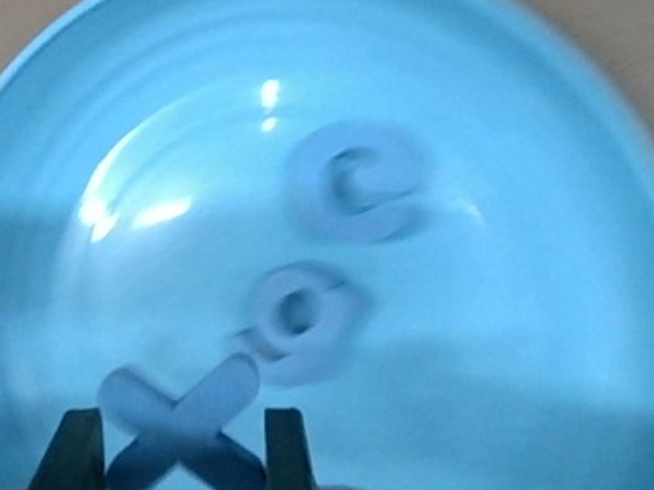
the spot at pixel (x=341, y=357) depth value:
214 millimeters
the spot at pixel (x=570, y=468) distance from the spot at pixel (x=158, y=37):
150 millimeters
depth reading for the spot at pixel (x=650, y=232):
189 millimeters
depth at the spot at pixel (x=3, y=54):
233 millimeters
